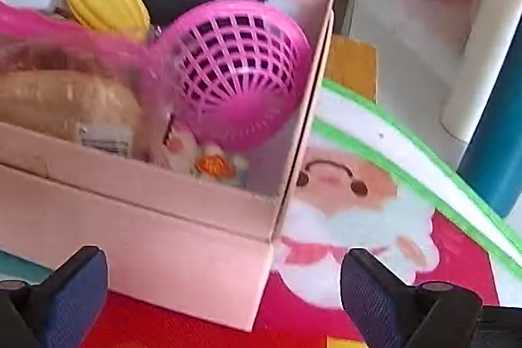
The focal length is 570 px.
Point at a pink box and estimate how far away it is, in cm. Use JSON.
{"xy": [191, 247], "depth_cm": 18.6}
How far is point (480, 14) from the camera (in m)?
0.507
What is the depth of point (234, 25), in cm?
24.8
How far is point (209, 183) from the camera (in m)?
0.173
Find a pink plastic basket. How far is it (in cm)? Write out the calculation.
Position in the image: (237, 60)
Edge pixels: (216, 1), (263, 141)
Span in pixels = √((263 − 216)² + (141 − 1)²) = 148 px
Actual span ≈ 6.7 cm
Distance = focal length × actual span / span in pixels = 570 × 6.7 / 148 = 25.8 cm
